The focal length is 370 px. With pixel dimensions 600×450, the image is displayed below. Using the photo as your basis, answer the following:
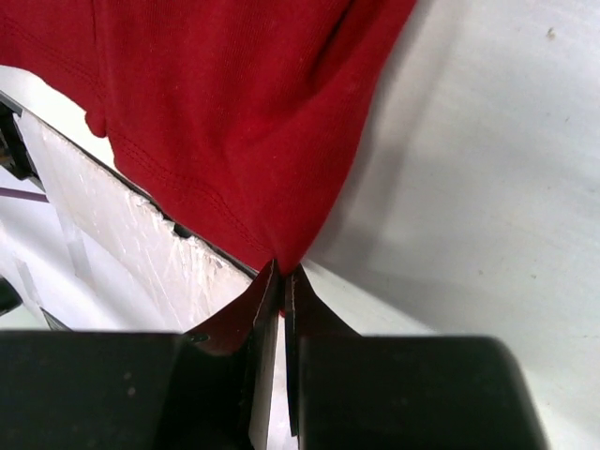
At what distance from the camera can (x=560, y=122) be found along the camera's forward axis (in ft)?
0.269

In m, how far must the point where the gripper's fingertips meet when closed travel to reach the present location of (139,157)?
0.086

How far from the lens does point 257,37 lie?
108 mm

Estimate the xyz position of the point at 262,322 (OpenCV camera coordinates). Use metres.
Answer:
(-0.009, 0.022, 0.088)

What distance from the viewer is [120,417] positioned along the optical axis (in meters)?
0.029

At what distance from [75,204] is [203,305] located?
0.139m

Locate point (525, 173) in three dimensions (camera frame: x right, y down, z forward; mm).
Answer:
(57, -14, 92)

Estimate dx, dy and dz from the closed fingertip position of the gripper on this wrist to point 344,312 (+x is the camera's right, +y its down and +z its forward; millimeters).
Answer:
(26, 20, 12)

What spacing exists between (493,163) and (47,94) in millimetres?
247

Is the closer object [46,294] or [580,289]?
[580,289]

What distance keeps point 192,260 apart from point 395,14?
0.166 m

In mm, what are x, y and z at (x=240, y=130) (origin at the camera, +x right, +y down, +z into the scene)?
(-21, -35, 129)

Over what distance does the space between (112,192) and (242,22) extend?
16.2 cm

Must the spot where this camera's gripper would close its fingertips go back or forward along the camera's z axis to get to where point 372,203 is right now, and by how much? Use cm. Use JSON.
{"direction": "back", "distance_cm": 2.6}

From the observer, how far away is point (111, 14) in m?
0.134

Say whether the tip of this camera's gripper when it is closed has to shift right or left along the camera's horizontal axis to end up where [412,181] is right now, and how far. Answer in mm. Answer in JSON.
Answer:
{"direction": "right", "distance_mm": 40}

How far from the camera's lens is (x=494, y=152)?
0.093 metres

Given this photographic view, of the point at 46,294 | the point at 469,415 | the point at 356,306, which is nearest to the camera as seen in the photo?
the point at 469,415

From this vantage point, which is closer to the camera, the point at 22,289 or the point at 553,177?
the point at 553,177

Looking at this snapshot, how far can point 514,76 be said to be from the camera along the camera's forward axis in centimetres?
8.3

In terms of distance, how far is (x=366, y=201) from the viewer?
12.5cm

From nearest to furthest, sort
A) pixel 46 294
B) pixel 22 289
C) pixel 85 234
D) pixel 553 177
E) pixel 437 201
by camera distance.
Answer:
pixel 553 177 → pixel 437 201 → pixel 85 234 → pixel 46 294 → pixel 22 289

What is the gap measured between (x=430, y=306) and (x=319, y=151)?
2.70 inches

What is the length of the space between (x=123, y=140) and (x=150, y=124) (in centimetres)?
2.5

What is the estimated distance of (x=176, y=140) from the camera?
15.1 centimetres

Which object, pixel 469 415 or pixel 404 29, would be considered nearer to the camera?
pixel 469 415

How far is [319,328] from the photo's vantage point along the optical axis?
83 millimetres
